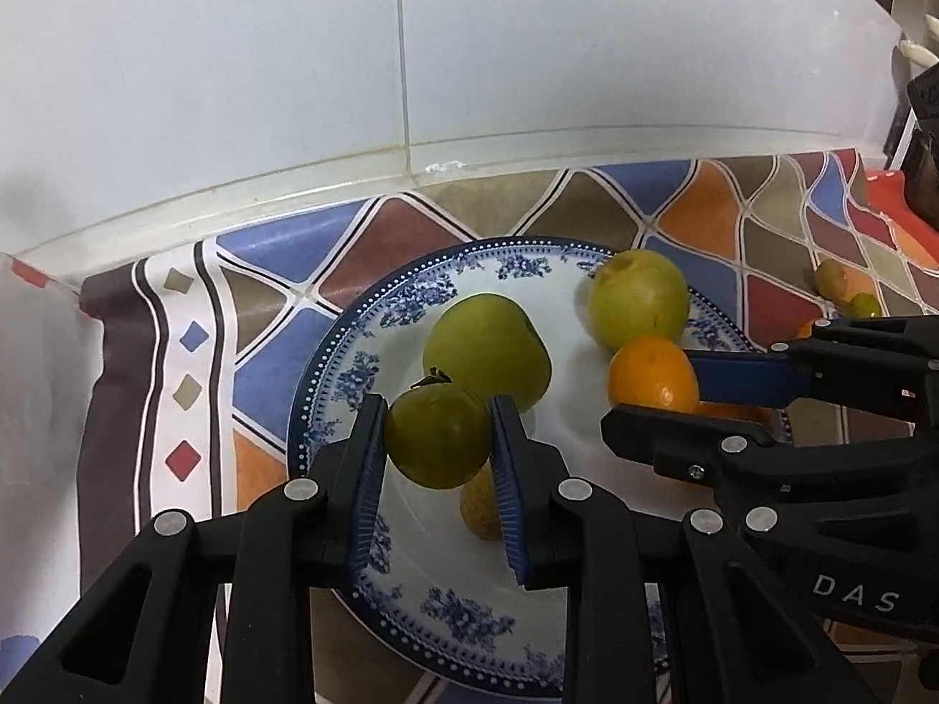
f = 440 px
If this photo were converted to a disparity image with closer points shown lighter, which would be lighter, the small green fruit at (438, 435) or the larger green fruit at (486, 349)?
the small green fruit

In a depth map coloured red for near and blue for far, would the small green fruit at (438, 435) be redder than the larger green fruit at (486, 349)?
yes

